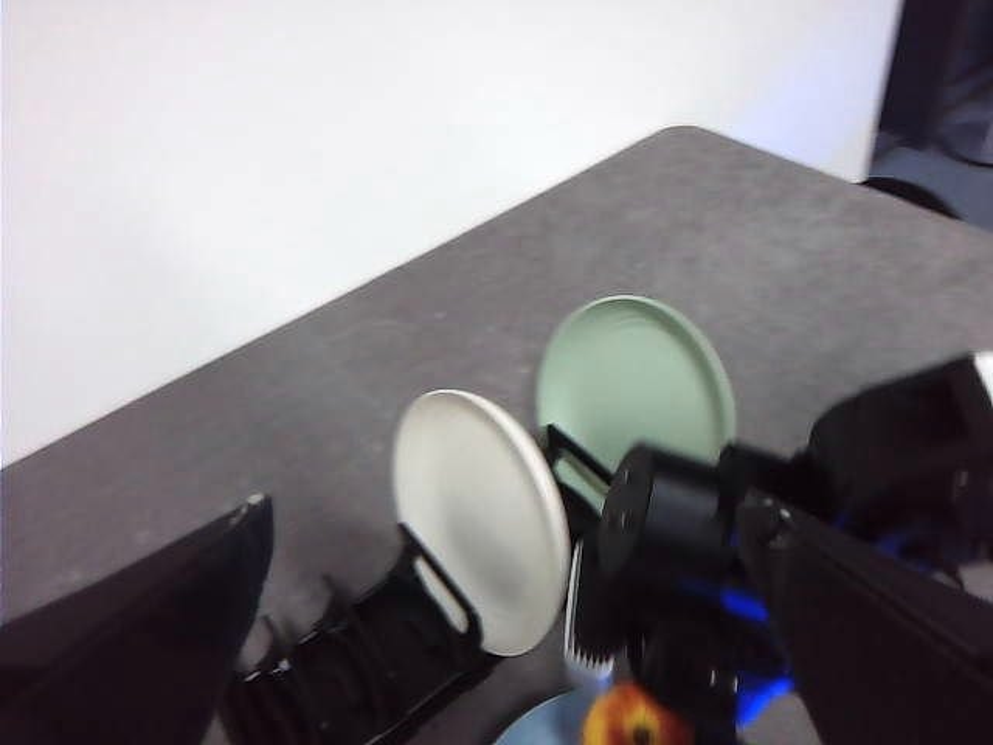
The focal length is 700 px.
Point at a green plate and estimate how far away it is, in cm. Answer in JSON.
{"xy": [638, 381], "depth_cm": 61.4}
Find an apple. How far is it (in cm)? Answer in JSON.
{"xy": [627, 717], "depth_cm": 34.6}
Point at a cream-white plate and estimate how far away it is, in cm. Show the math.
Pixel: (480, 522)
Edge pixels: (428, 394), (539, 641)
Apparent span = sqrt((539 - 428)^2 + (641 - 394)^2) = 271 px
Actual span ≈ 19.9 cm
Depth = focal length * actual span / apparent span = 700 * 19.9 / 271 = 51.4 cm
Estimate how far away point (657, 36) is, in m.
1.078
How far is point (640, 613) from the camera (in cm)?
32.1
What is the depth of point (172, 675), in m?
0.099
